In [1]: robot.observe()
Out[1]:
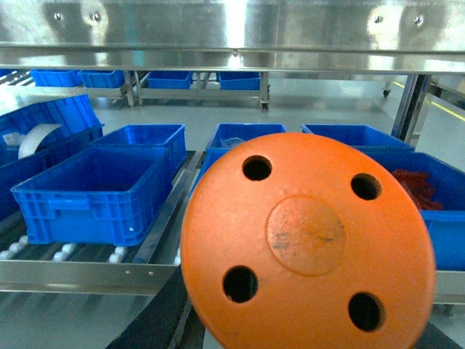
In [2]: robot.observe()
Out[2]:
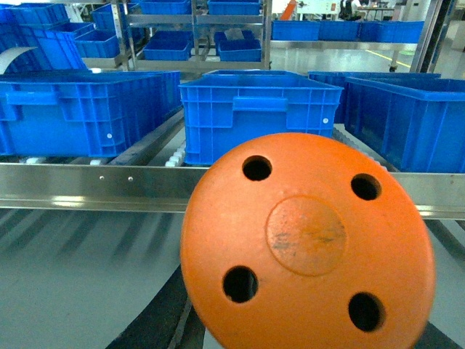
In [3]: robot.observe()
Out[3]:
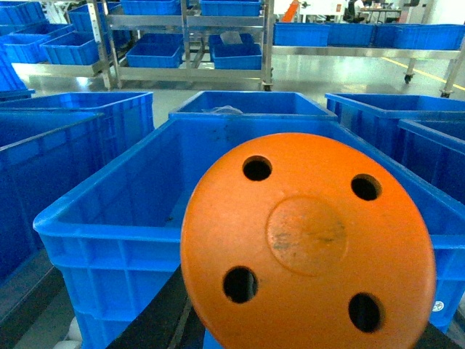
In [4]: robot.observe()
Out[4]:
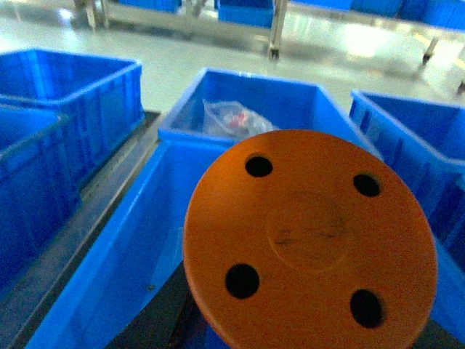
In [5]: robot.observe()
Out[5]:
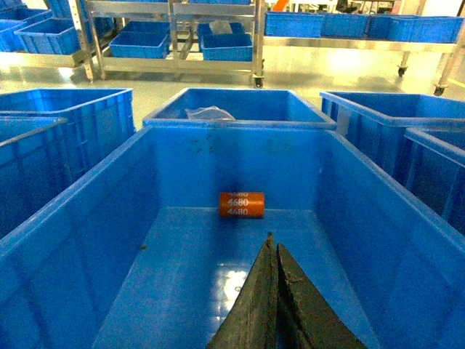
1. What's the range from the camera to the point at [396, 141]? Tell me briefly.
I'd estimate 53.2 cm.
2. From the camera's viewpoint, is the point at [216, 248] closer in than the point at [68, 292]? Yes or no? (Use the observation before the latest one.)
yes
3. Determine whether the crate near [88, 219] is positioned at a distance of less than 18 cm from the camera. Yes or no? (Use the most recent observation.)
no
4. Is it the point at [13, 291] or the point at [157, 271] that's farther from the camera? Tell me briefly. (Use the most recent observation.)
The point at [157, 271] is more distant.
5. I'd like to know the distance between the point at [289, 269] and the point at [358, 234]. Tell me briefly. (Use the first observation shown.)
I get 2.1 cm.
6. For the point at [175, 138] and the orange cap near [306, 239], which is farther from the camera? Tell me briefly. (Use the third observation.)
I'd go with the point at [175, 138].
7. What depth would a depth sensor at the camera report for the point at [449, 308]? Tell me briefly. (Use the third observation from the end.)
Roughly 21.5 cm.
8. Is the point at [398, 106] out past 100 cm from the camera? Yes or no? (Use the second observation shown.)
no
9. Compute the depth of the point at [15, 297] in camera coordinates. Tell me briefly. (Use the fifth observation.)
19.0 cm.
